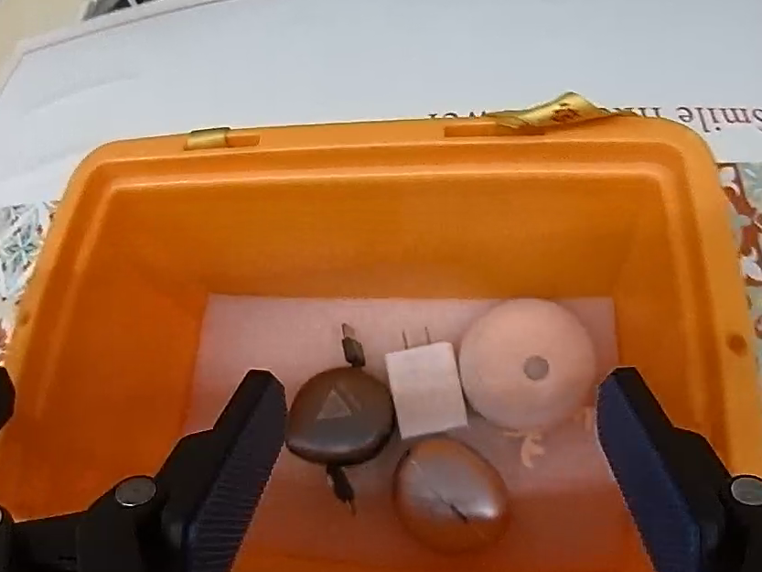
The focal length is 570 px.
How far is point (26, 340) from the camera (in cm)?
19.4
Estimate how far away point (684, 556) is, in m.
0.070
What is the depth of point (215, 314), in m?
0.341
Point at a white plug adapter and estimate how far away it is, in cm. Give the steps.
Pixel: (427, 389)
Endpoints: (416, 346), (436, 434)
Span in pixels = √((436 - 416)² + (434 - 346)²) = 90 px
Physical span ≈ 4.7 cm
Depth = focal length · physical span / span in pixels = 570 · 4.7 / 90 = 29.8 cm
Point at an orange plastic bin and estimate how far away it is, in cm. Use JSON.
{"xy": [130, 243], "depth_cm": 26.4}
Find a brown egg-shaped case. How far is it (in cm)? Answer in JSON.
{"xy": [452, 499], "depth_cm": 24.7}
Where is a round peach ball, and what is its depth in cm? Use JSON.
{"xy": [529, 362], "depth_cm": 27.1}
